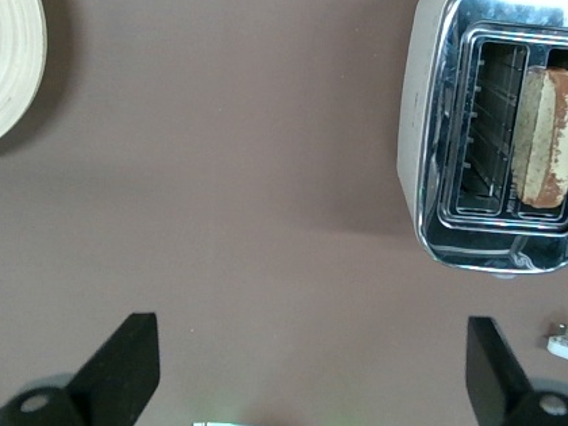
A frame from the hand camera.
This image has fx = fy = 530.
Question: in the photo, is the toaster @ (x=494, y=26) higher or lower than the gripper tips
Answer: higher

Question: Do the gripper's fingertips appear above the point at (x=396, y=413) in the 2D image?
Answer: yes

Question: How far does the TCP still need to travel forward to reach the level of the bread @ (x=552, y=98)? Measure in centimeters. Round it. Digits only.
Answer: 22

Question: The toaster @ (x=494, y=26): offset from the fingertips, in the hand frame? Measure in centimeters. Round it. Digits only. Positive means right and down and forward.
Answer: (+12, -12, +24)

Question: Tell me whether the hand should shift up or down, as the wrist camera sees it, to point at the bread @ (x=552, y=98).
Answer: up

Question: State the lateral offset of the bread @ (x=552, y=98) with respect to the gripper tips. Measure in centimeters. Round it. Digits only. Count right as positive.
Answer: +16

